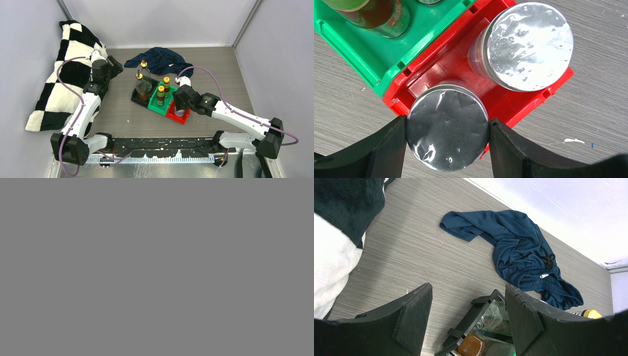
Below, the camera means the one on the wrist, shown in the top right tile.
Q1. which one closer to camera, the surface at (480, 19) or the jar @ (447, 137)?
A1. The jar @ (447, 137).

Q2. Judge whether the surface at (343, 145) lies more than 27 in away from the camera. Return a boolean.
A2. False

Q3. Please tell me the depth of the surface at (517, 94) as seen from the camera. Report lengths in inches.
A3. ~10.2 in.

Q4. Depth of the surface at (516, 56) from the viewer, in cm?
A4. ~13.7 cm.

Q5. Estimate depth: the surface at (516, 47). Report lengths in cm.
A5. ~13.7 cm.

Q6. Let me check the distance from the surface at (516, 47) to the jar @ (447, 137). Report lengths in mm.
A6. ~72 mm.

